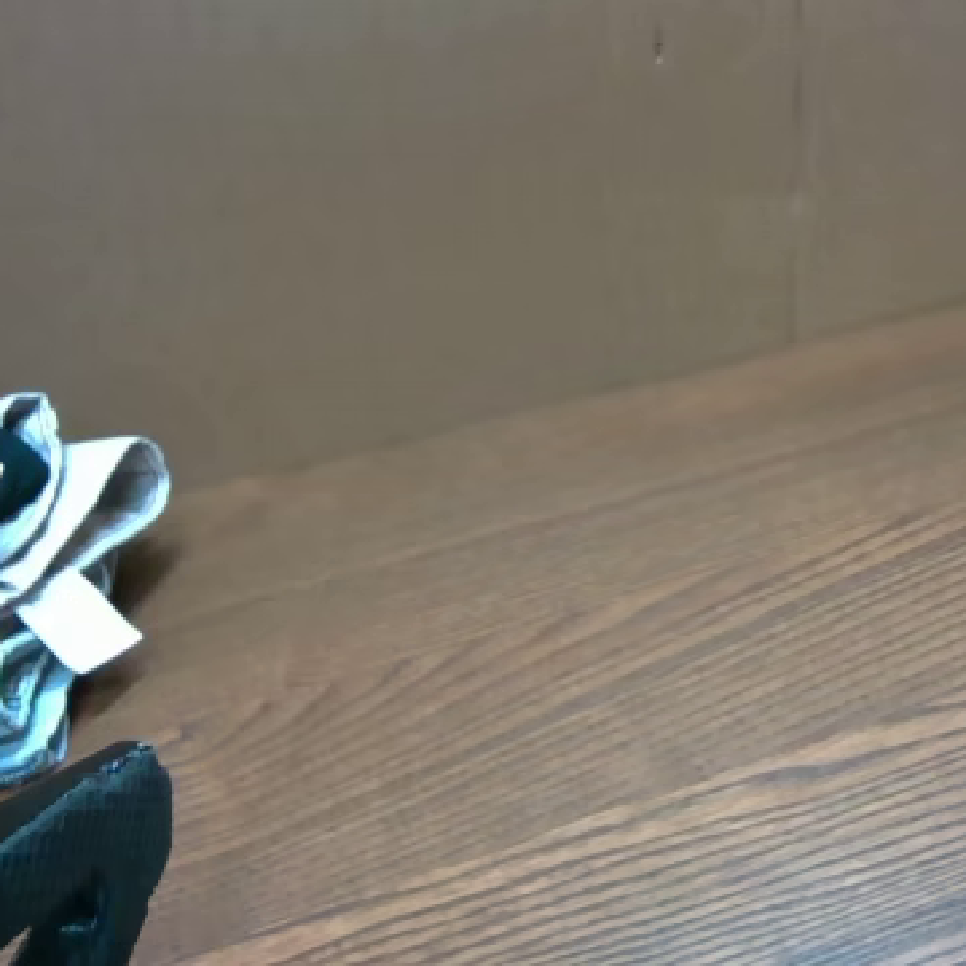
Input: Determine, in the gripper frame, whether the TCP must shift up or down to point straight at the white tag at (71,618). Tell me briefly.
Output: You'd move down.
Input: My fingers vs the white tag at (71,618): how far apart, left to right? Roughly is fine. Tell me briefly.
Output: Maybe 237 mm left.
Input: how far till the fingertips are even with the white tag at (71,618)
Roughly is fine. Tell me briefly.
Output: It's 257 mm.
